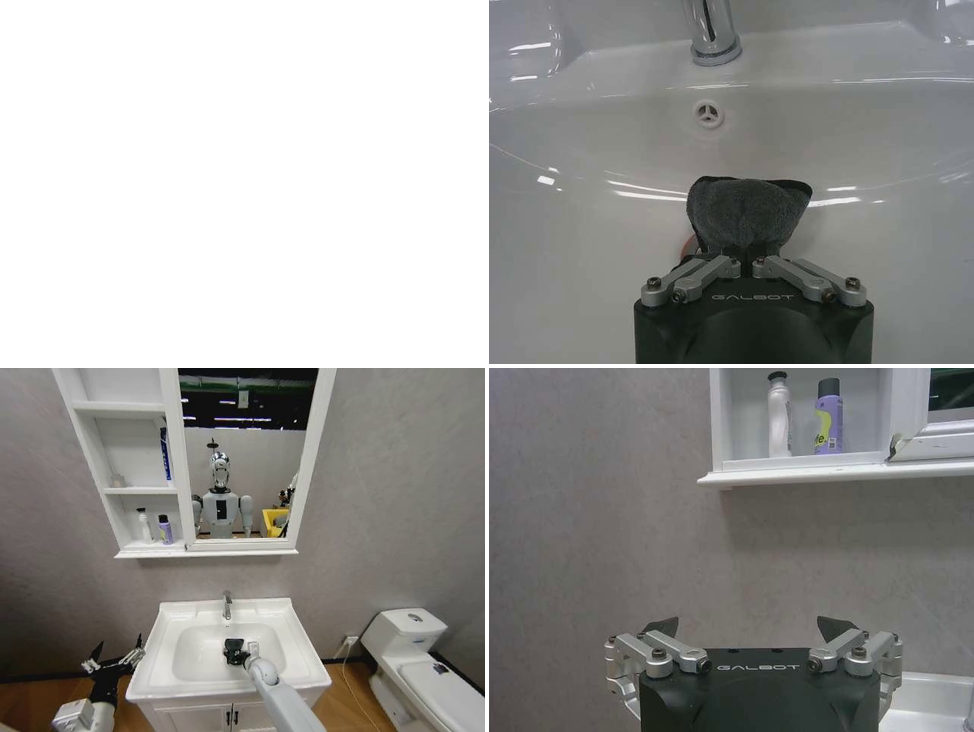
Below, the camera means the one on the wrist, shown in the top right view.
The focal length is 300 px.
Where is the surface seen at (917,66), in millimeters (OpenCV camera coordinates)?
(147, -91, 227)

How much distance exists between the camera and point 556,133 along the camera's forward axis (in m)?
0.28

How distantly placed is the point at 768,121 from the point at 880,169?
0.11 m

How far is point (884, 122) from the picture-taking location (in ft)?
0.78

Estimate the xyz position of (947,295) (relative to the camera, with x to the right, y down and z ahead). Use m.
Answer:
(0.162, 0.082, 0.215)

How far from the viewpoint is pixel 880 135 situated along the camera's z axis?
0.25 metres

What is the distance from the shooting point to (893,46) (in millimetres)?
247

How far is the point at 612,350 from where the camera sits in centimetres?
24.9

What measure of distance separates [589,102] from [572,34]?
0.338 feet

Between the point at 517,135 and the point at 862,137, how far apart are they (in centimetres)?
31.9

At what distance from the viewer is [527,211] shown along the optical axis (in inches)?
12.19

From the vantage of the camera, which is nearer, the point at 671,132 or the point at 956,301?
the point at 956,301

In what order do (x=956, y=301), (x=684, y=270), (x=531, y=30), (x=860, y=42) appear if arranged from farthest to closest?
(x=531, y=30)
(x=860, y=42)
(x=956, y=301)
(x=684, y=270)

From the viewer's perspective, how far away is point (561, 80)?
29.7 centimetres

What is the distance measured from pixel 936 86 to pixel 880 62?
47mm

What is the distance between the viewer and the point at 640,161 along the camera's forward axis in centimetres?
30.3

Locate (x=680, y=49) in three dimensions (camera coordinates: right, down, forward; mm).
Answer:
(-46, -132, 291)

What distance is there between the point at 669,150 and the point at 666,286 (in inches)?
7.67

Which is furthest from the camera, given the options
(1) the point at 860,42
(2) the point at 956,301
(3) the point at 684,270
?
(1) the point at 860,42

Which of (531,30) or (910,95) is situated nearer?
(910,95)

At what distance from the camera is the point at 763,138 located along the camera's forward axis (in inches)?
10.68

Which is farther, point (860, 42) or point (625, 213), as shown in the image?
point (625, 213)

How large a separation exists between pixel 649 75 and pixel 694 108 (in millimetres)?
58
